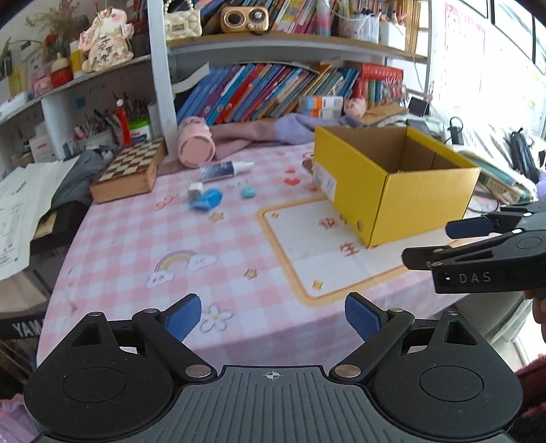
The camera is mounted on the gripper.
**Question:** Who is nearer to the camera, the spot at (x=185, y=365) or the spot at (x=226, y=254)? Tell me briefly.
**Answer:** The spot at (x=185, y=365) is in front.

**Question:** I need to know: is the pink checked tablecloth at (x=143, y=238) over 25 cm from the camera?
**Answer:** yes

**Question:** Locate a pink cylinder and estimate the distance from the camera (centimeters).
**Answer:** (x=196, y=142), 52.3 cm

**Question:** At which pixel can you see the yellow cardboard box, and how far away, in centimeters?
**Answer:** (x=392, y=191), 28.9 cm

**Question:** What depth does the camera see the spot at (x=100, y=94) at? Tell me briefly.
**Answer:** 67.7 cm.

